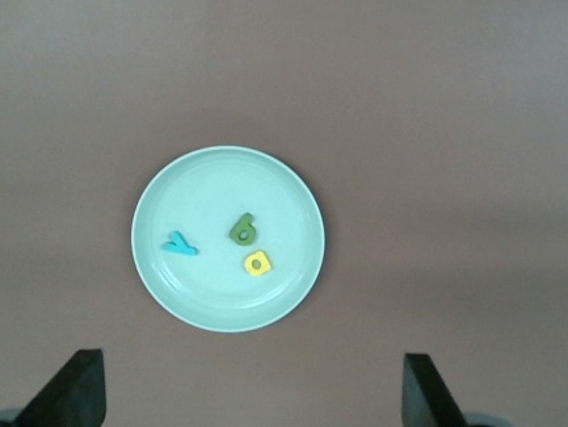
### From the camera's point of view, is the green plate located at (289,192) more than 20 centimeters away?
Yes.

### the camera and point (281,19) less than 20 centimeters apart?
No.

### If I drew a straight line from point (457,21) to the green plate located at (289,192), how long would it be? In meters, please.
About 0.241 meters.

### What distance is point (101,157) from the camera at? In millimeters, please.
About 533 millimeters.

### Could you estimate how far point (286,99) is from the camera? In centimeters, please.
About 51.4 centimeters.

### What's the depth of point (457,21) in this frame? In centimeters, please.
About 49.1 centimeters.

